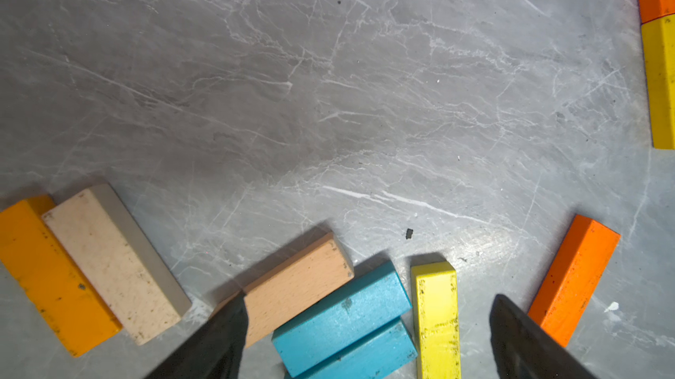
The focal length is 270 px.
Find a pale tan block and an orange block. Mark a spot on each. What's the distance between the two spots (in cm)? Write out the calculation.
Pale tan block: at (93, 226), depth ≈ 15.0 cm
Orange block: at (589, 244), depth ≈ 19.4 cm
Gap in the image plane ≈ 31.7 cm
Depth gap = 19.4 − 15.0 = 4.4 cm
Straight-line distance = √(gap in the image plane² + depth gap²) = √(31.7² + 4.4²) = 32.0 cm
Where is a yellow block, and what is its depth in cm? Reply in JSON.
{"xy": [670, 33], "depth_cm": 18.7}
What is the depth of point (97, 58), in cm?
15.6
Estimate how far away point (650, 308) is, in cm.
22.4
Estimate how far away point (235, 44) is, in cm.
16.5
